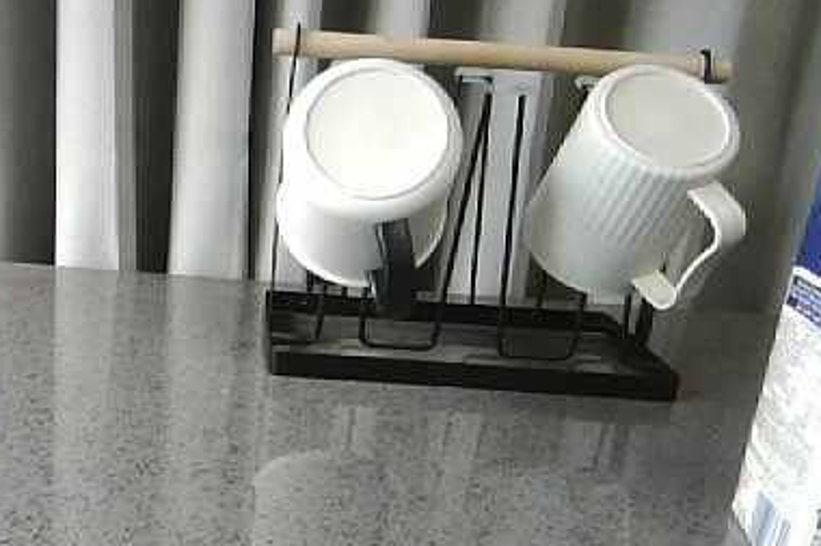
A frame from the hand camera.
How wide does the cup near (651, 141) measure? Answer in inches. 3.8 in
